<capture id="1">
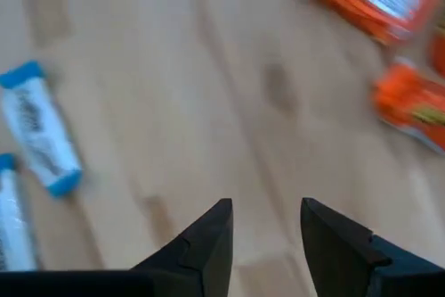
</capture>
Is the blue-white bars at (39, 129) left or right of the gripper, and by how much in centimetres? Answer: left: 14.8
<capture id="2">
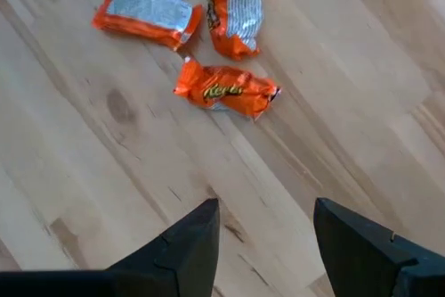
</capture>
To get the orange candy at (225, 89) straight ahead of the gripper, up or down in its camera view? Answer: up
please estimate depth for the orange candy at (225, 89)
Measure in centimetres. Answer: 20.5
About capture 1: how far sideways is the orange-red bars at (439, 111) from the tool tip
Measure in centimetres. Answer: right: 9.6
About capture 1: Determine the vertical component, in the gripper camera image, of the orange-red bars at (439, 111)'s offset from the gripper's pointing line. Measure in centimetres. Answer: up: 2.5
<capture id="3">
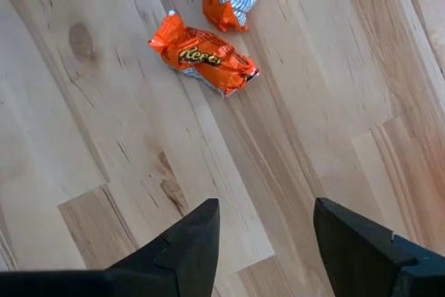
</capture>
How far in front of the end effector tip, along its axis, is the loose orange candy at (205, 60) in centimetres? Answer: 11.1
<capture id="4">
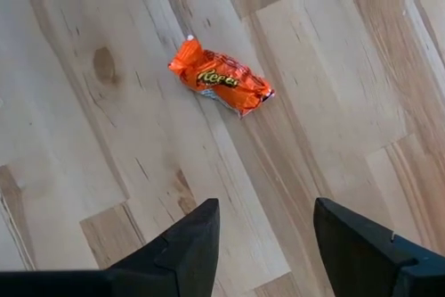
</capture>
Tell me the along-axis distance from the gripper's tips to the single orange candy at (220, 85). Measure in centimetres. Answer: 11.4
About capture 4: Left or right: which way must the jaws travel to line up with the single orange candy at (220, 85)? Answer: left
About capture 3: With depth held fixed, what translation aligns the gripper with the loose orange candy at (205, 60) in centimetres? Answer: left: 3.8 / up: 5.0
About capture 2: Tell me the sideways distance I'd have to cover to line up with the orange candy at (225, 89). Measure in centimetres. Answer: left: 2.4
